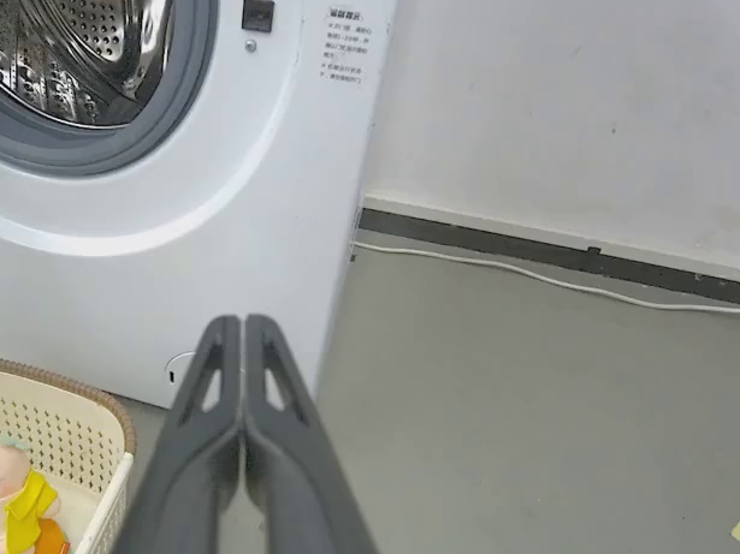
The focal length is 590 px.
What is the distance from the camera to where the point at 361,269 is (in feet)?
3.382

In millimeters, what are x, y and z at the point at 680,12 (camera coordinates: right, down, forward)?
(400, -349, 891)

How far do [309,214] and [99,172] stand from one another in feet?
0.671

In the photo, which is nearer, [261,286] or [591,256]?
[261,286]

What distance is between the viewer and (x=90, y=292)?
0.573 meters

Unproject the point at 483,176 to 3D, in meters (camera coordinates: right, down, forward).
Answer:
(0.179, -0.167, 1.051)

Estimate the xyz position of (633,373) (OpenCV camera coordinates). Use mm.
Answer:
(370, 139, 950)

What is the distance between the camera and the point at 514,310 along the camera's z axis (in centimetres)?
102.2

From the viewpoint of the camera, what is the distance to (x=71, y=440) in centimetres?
54.8

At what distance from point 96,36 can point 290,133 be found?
21.7 cm

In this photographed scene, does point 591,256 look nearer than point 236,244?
No

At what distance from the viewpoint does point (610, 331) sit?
40.29 inches

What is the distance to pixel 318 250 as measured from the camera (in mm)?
511

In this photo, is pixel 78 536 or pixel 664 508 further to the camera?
pixel 664 508

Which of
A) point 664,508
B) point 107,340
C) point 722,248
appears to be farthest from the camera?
point 722,248

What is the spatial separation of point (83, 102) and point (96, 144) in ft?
0.161

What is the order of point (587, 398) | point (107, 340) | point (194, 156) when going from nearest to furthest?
point (194, 156) → point (107, 340) → point (587, 398)

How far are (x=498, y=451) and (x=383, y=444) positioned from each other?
0.471 feet

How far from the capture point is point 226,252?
52.3 cm

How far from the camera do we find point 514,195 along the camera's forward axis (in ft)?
3.500

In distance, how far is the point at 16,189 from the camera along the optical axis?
1.739 ft

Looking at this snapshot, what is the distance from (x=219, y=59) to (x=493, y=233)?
2.420 feet

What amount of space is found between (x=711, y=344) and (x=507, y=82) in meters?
0.513
